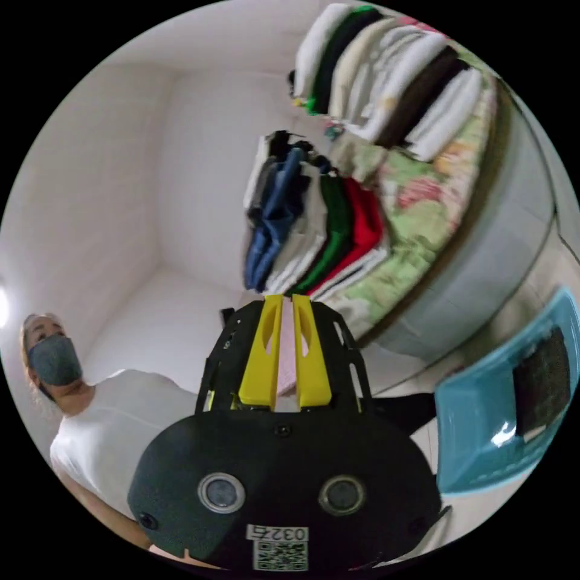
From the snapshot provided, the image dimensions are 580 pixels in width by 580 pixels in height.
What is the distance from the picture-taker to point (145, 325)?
6.114ft

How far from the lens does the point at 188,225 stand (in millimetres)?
2031

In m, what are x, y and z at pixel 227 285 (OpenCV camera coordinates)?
(-1.064, -0.179, 2.799)

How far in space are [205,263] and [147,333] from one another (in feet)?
4.489

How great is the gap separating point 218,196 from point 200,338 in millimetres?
1792

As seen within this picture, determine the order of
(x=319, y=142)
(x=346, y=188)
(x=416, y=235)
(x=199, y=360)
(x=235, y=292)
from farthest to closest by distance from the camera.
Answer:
1. (x=235, y=292)
2. (x=199, y=360)
3. (x=319, y=142)
4. (x=346, y=188)
5. (x=416, y=235)

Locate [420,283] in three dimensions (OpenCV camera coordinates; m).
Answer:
(0.239, -0.024, 0.258)

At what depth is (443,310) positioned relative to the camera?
0.309 m

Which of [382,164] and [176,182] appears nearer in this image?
[382,164]

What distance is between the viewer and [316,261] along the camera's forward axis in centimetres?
34.7

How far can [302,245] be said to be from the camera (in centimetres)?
31.5

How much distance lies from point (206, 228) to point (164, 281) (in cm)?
124.8

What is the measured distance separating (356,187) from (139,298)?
10.041 ft

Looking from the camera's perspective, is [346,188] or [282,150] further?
[282,150]

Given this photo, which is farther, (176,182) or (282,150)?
(176,182)

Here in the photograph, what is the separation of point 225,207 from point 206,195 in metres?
0.290

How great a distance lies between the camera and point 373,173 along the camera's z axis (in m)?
0.360

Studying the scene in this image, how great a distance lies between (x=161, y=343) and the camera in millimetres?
1804

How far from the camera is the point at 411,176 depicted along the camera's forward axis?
22.9 cm

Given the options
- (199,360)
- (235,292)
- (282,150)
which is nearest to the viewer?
(282,150)

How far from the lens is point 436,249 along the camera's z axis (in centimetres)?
20.9

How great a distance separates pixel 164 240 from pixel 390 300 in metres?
3.092

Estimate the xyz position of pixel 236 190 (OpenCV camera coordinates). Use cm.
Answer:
(-59.3, -117.8, 164.0)
